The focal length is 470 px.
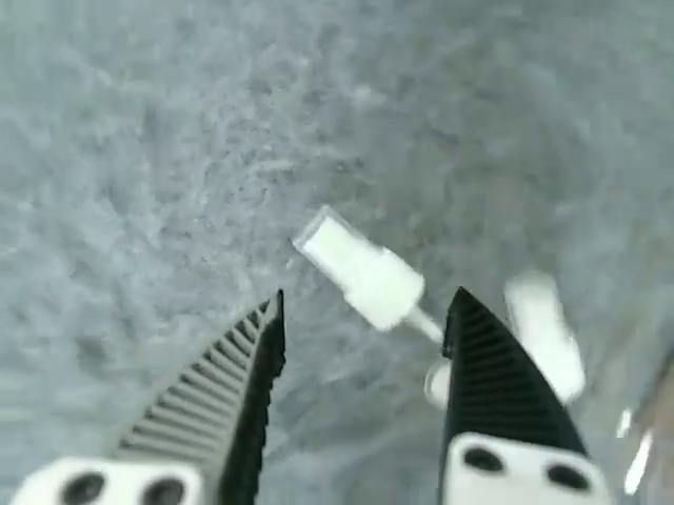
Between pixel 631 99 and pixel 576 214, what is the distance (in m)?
0.040

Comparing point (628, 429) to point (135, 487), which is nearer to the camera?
point (135, 487)

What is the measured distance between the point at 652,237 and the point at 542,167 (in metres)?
0.048

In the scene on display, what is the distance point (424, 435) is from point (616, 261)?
91 mm

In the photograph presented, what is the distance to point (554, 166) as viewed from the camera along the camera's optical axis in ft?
0.512

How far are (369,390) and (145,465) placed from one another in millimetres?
105

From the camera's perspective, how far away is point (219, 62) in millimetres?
141

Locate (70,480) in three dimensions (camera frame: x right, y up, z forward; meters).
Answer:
(-0.039, -0.033, 0.070)

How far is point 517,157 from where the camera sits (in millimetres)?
155

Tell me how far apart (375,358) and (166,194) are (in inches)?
3.46

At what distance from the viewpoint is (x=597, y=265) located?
0.164m

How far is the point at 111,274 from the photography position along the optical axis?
0.151 meters

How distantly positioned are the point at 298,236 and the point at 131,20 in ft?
0.259

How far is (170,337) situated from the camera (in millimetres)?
158

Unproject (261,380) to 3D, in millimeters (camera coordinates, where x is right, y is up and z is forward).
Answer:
(-16, -28, 105)

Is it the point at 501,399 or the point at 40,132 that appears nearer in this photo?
the point at 501,399

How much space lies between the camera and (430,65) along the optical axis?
5.78 inches

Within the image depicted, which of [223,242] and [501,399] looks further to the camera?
[223,242]

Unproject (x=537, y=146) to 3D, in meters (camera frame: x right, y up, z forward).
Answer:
(0.065, 0.035, 0.154)

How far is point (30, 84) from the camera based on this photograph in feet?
0.454

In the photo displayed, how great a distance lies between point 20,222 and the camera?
0.146 metres
